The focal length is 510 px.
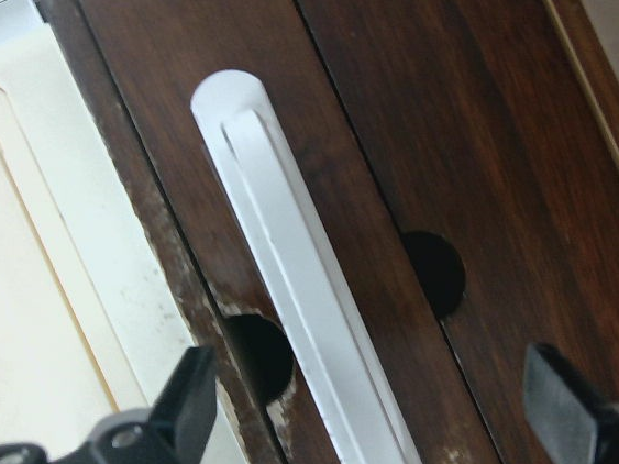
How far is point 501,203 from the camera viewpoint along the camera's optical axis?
0.209 metres

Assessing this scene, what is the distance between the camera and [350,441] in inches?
6.95

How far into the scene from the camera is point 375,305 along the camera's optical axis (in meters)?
0.207

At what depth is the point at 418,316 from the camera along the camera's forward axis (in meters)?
0.208

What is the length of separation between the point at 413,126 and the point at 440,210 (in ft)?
0.117

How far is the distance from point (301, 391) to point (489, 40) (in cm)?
16.2

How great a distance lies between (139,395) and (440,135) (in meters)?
0.161

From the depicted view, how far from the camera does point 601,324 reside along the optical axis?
0.693 ft

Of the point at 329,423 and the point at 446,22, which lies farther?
the point at 446,22

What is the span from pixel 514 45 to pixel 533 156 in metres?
0.047

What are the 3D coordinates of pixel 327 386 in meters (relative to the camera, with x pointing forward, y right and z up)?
(0.177, 0.006, -0.053)

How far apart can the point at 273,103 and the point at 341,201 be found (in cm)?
4.7

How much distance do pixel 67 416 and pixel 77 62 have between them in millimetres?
140

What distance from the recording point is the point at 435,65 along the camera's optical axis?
8.17 inches

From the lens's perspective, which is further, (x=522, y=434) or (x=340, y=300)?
(x=522, y=434)

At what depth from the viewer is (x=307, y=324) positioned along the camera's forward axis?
6.89 inches

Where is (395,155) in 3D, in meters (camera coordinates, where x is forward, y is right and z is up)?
(0.207, 0.035, 0.031)

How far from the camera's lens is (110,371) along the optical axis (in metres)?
0.211

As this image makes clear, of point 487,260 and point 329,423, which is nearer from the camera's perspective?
point 329,423

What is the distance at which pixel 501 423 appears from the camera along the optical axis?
0.689ft

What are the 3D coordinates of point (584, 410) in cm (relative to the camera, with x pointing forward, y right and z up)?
(10.7, 5.8, -3.8)
